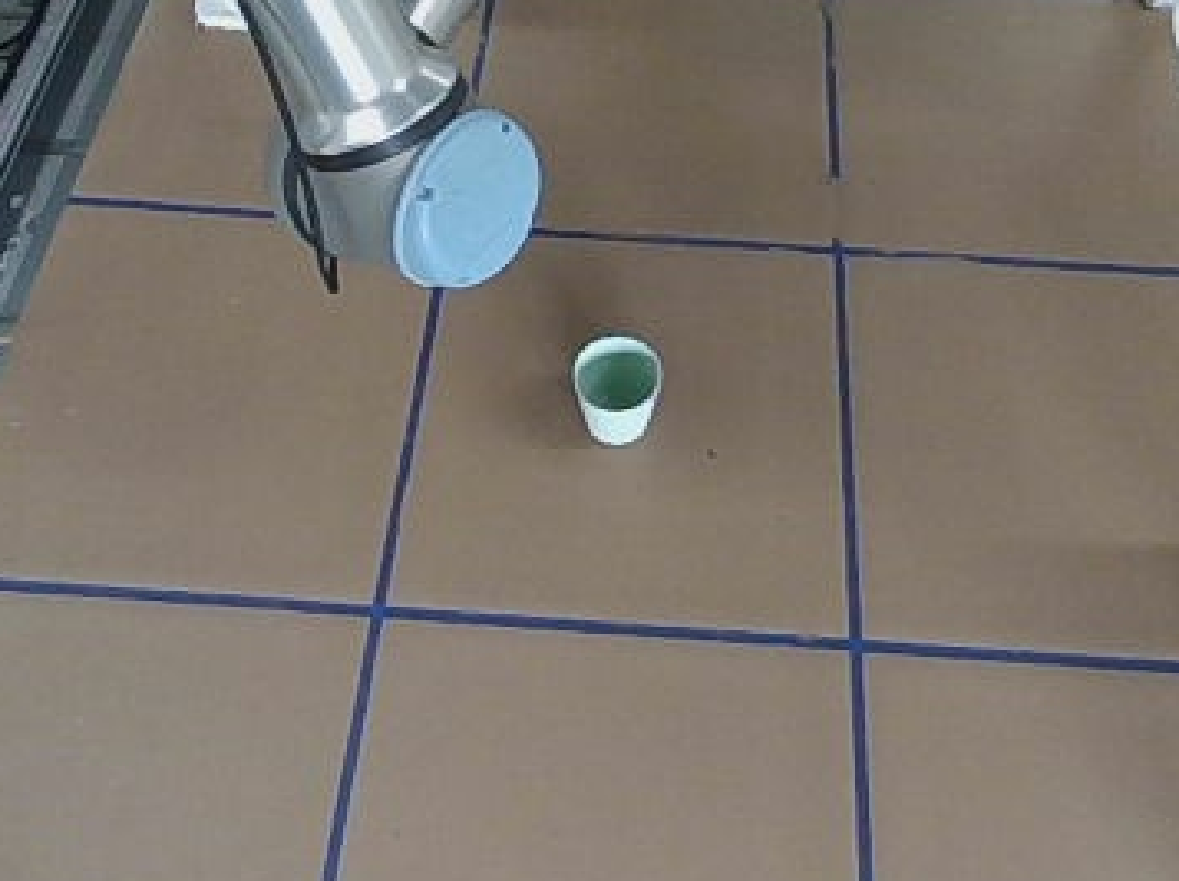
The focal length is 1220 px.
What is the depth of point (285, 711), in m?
0.98
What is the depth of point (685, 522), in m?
1.07
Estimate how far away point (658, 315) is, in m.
1.19
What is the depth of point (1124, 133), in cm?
132.9
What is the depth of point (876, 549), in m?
1.06
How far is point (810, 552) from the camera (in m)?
1.06
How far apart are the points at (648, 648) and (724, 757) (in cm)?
10.3
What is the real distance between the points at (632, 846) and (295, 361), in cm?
52.9
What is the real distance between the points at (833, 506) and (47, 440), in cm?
71.5
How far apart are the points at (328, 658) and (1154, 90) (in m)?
1.05
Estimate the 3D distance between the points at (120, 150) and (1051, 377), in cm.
98.4
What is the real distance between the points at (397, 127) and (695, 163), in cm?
60.4
